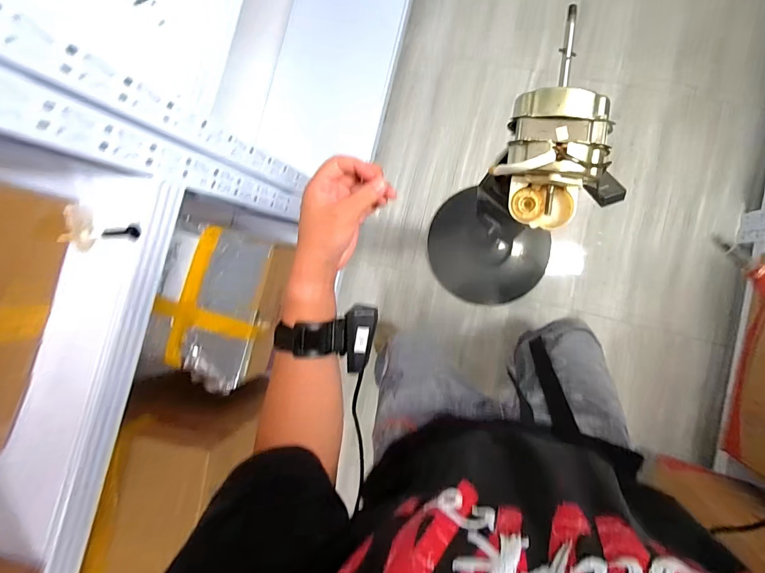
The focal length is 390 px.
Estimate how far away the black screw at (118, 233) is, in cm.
48.5
